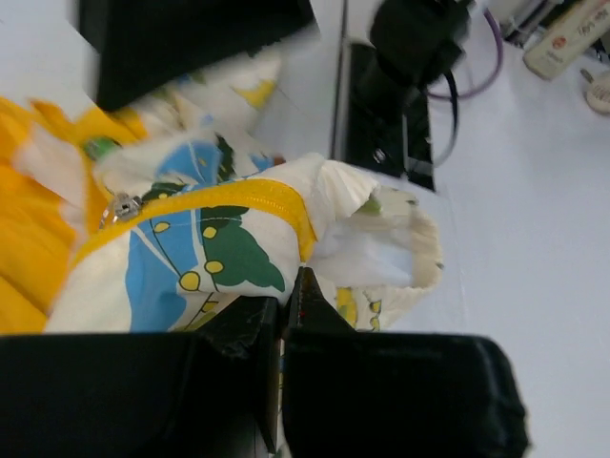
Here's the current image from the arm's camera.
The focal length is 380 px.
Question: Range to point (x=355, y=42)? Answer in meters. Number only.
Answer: 0.489

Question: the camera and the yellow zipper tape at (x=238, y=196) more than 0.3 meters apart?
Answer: No.

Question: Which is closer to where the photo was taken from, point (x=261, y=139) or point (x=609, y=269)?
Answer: point (x=261, y=139)

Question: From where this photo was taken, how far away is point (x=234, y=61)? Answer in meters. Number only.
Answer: 0.130

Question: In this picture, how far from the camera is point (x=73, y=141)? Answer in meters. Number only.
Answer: 0.303

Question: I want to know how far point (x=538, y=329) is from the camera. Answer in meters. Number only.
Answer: 0.393

